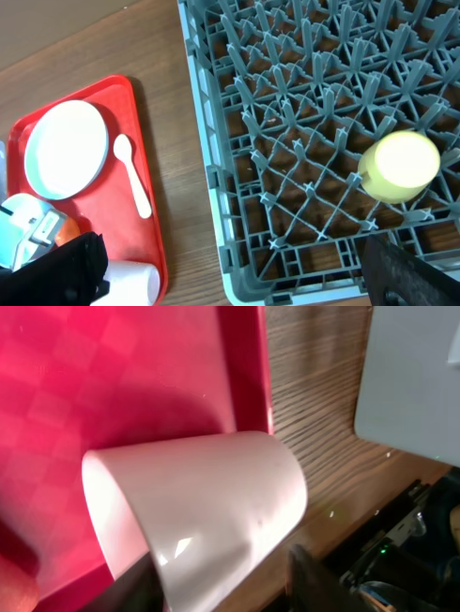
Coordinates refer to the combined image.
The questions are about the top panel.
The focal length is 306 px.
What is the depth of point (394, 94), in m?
0.411
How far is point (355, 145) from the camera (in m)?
0.416
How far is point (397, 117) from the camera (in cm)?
40.4
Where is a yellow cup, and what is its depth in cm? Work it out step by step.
Location: (400, 164)
Endpoints: (366, 192), (431, 141)
Size in pixels = sqrt((431 - 366)^2 + (192 - 141)^2) = 83 px
Actual size: about 8.6 cm
Depth = focal length * actual size / size in pixels = 306 * 8.6 / 83 = 31.7 cm
